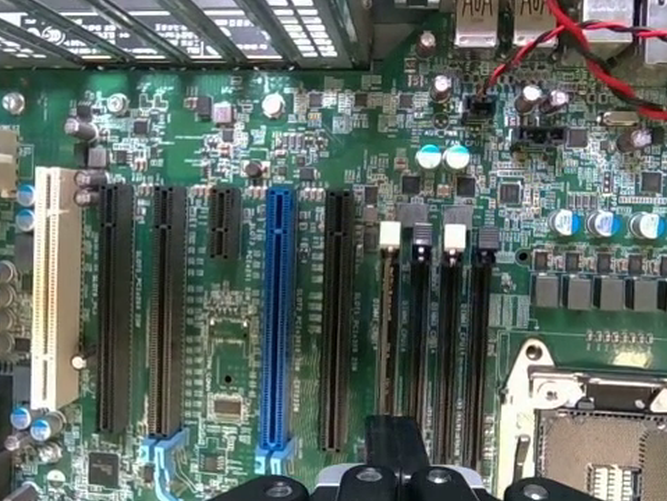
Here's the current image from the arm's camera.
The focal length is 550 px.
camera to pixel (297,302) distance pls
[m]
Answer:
About 0.198 metres from the camera.
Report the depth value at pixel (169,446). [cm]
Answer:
That's 19.5 centimetres.
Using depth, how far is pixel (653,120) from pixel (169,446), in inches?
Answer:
~7.8 inches
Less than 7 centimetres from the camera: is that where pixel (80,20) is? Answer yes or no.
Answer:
No.
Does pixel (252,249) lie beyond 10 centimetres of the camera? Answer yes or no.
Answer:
Yes.
